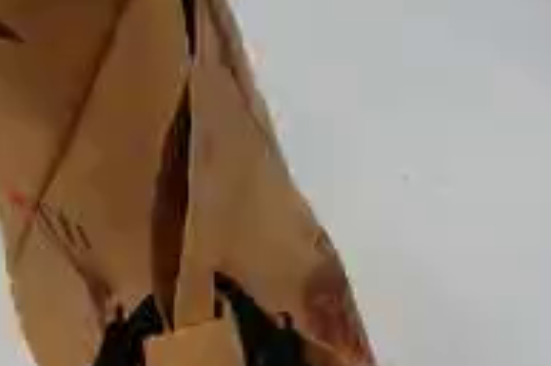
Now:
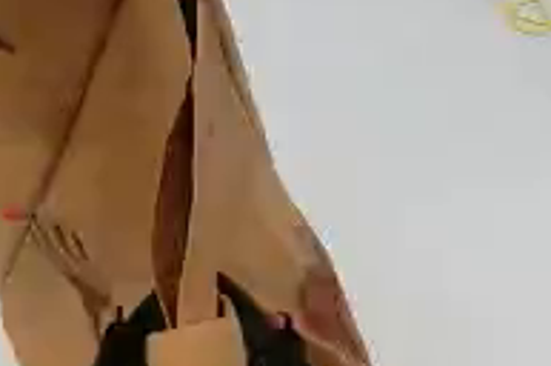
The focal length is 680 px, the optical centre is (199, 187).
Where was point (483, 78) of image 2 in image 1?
[464, 32]
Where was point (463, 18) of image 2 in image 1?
out of view
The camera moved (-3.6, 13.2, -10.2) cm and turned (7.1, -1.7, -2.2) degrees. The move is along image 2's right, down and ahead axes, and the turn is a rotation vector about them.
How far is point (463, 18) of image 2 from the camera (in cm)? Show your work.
In image 1: out of view, so can't triangulate
Depth by eye ≈ 190.6 cm
